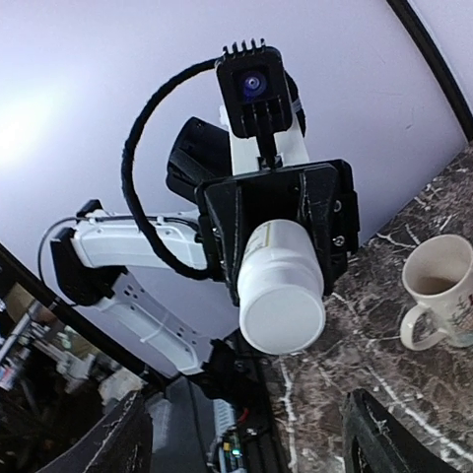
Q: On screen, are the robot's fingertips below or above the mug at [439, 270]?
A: Below
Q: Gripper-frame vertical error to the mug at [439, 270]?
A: Down 11.5 centimetres
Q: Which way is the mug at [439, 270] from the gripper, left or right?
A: Right
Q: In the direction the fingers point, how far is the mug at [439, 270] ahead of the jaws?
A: 26.5 centimetres
